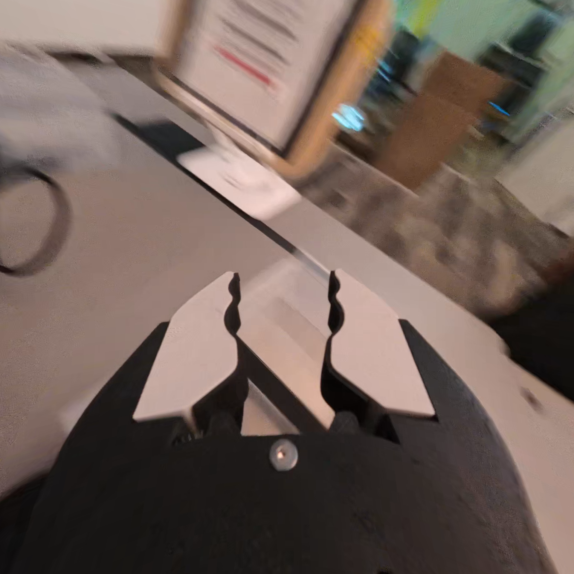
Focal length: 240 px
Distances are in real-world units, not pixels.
Point 126,122 lies at a distance from point 566,521 of about 1075 millimeters.
Point 54,380 appears at a camera distance of 256 millimeters.
Of point 48,290 and point 566,521, the camera is closer to point 48,290.
The camera sees point 126,122 at a depth of 549 millimeters.
Looking at point 379,169 and point 5,127, the one further back is point 379,169.
